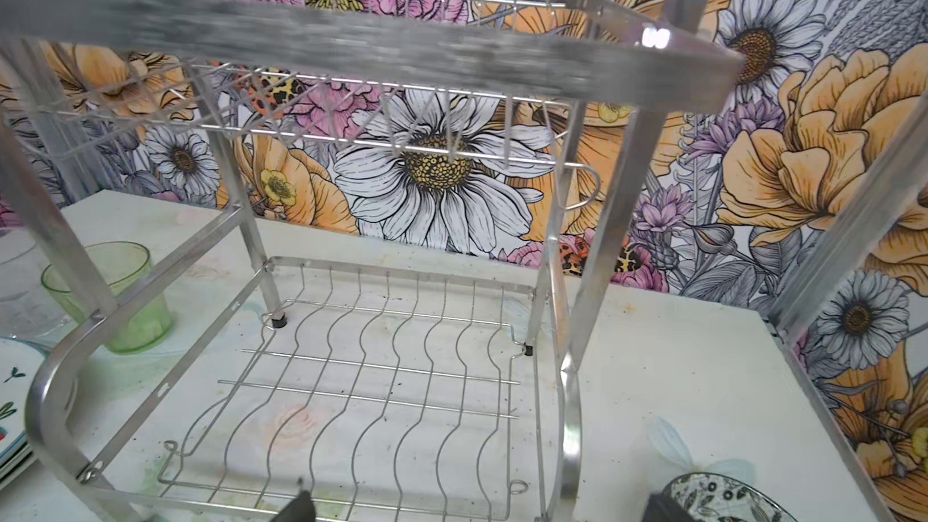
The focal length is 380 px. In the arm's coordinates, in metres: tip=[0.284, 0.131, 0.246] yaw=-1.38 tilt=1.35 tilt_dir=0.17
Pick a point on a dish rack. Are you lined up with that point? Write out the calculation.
Dish rack: at (406, 430)
Spot straight below the gripper: below the picture
Offset right in the picture ≈ -0.047 m
Offset up in the picture ≈ 0.176 m
Picture right, in the arm's axes = (cos(yaw), sin(yaw)) = (cos(-1.38), sin(-1.38)) = (0.190, -0.982)
Picture up, in the arm's axes = (-sin(yaw), cos(yaw)) = (0.982, 0.190)
Move = offset right × picture right + offset up × picture up = -0.047 × (0.190, -0.982) + 0.176 × (0.982, 0.190) = (0.164, 0.080) m
Target = tip + move = (0.284, 0.131) + (0.164, 0.080) = (0.448, 0.211) m
Length of the move = √(0.164² + 0.080²) = 0.182 m
Lined up (within 0.02 m)? 0.182 ≥ 0.02, so no
